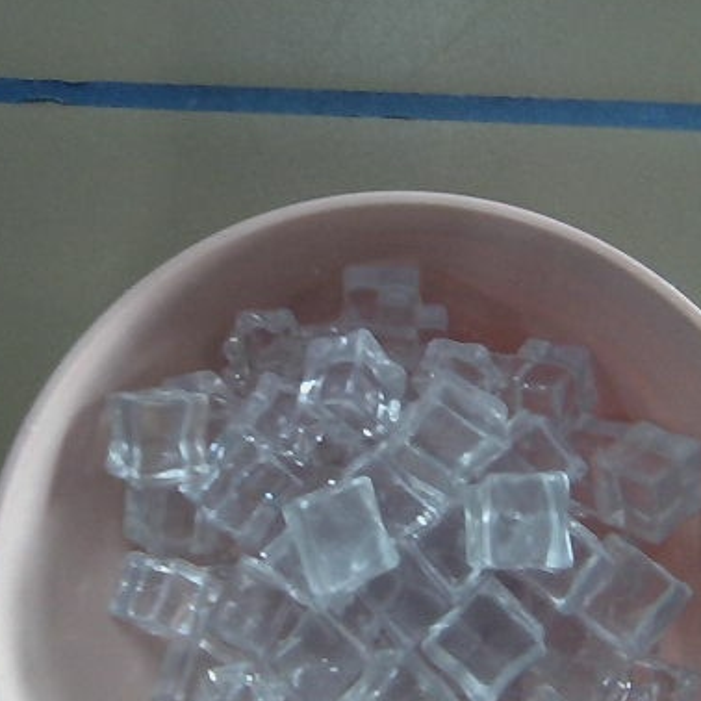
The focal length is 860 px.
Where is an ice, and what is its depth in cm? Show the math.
Position in the image: (516, 512)
Edges: (466, 523), (568, 519)
Span in pixels = sqrt((568 - 466)**2 + (523 - 519)**2) = 102 px
Physical span ~ 2.5 cm
Depth = focal length * physical span / span in pixels = 860 * 2.5 / 102 = 21.1 cm
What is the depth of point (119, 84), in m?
0.327
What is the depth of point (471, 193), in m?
0.315
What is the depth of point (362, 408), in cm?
23.6
